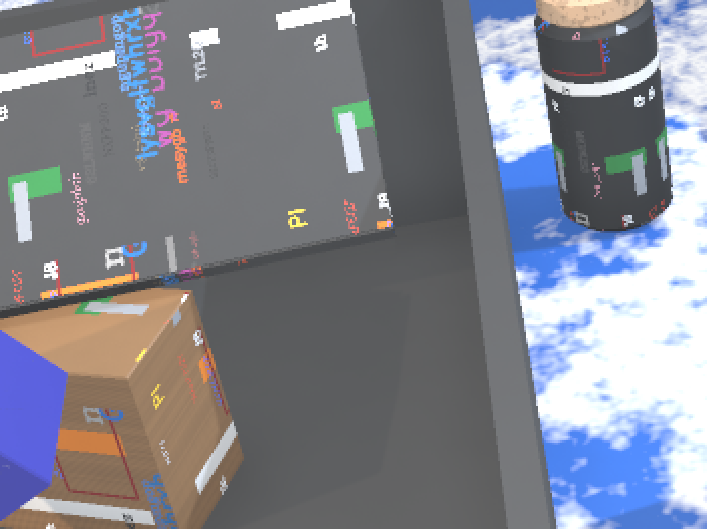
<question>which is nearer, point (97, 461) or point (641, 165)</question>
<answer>point (97, 461)</answer>
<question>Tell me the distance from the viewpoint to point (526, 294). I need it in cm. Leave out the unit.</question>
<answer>81.7</answer>
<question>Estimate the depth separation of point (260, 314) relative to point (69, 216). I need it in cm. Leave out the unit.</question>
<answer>14.4</answer>
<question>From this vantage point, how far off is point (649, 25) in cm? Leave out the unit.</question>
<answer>79.0</answer>
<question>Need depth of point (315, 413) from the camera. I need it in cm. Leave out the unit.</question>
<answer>76.5</answer>
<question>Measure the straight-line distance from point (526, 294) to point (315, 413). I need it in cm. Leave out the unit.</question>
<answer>13.2</answer>
